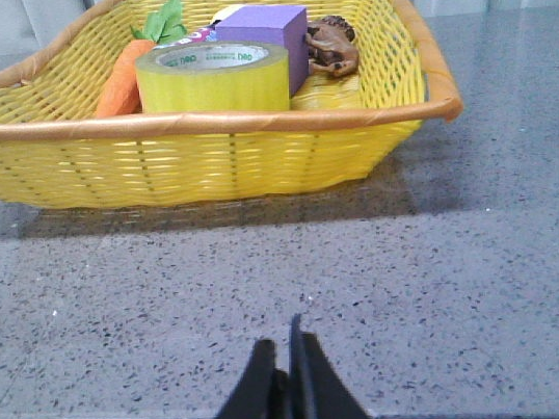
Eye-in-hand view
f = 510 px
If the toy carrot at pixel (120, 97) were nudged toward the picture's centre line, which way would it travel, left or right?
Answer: right
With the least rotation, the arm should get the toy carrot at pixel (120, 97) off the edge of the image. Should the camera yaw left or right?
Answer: right
